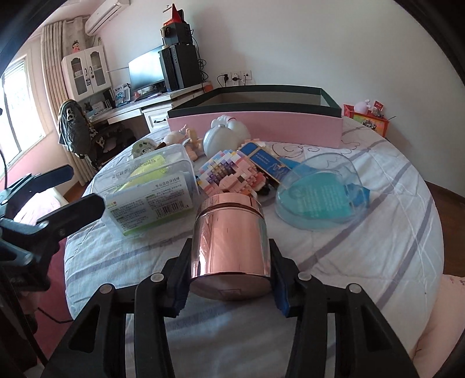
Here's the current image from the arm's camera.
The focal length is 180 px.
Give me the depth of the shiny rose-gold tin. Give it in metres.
0.076
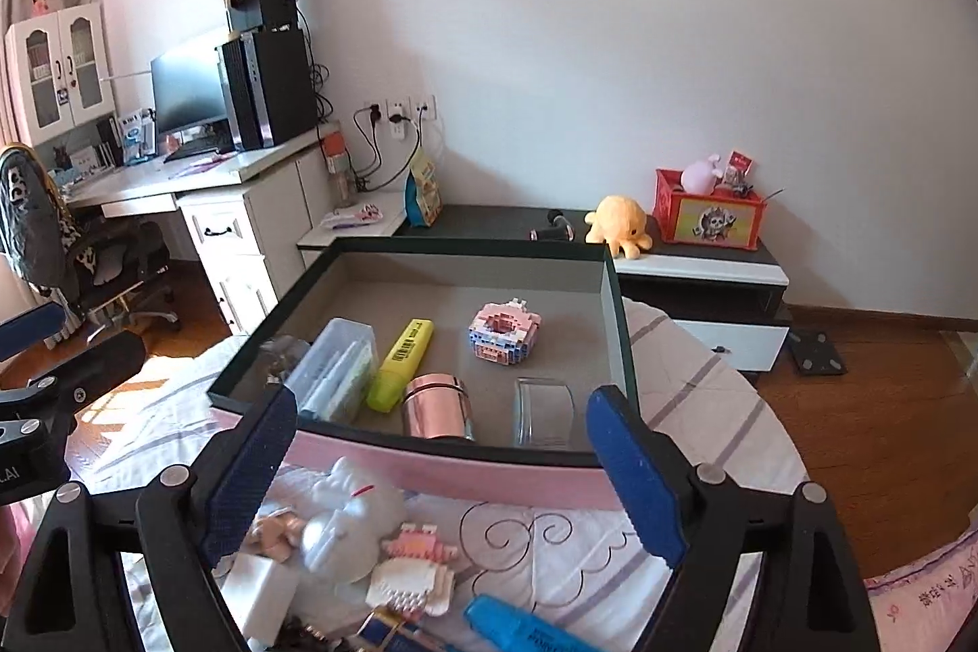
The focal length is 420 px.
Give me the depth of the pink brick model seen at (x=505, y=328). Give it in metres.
0.337
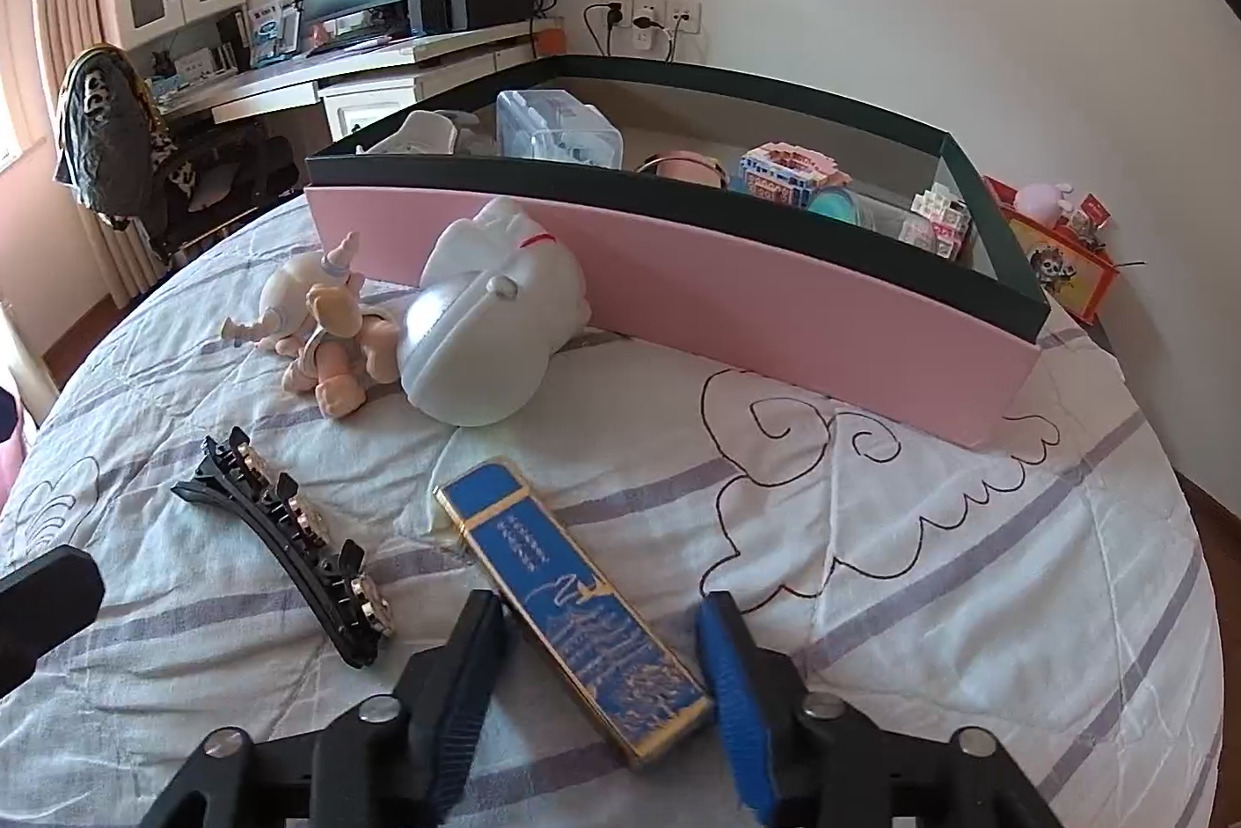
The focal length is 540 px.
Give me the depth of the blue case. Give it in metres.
0.099
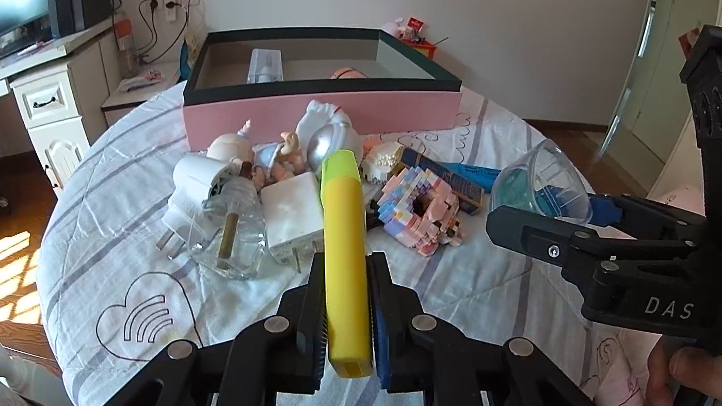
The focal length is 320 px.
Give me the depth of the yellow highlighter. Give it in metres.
0.109
